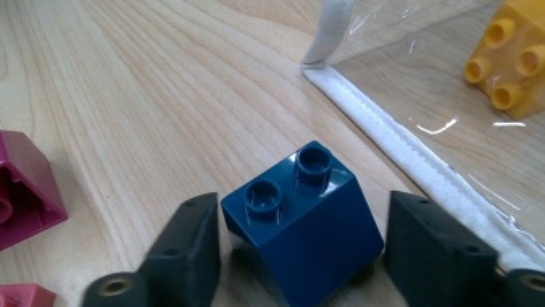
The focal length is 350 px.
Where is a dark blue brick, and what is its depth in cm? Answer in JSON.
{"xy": [305, 236], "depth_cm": 7.7}
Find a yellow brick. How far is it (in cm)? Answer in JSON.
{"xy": [544, 42], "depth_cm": 11.5}
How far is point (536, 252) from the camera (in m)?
0.101
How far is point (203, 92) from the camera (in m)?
0.147
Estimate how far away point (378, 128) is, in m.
0.129
